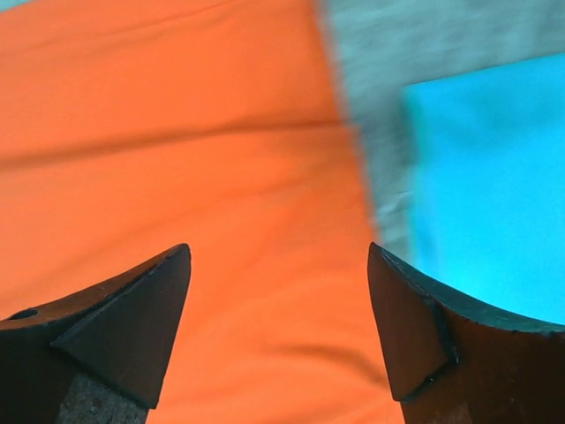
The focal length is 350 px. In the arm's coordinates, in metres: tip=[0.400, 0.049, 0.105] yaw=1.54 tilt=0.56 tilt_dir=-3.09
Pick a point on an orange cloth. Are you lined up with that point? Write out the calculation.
Orange cloth: pixel (168, 123)
Where the gripper would land: (290, 195)
Offset right in the image ≈ -0.079 m
Offset up in the image ≈ 0.049 m
Image right, in the arm's axes = (cos(yaw), sin(yaw)) = (cos(1.54), sin(1.54)) = (0.031, 1.000)
Image up, in the arm's axes = (-sin(yaw), cos(yaw)) = (-1.000, 0.031)
Move = offset right × image right + offset up × image up = -0.079 × (0.031, 1.000) + 0.049 × (-1.000, 0.031) = (-0.051, -0.077) m
Goal = tip + move = (0.400, 0.049) + (-0.051, -0.077) = (0.349, -0.028) m
Length of the move = √((-0.051)² + (-0.077)²) = 0.092 m
Lined up (within 0.02 m)? 0.092 ≥ 0.02, so no
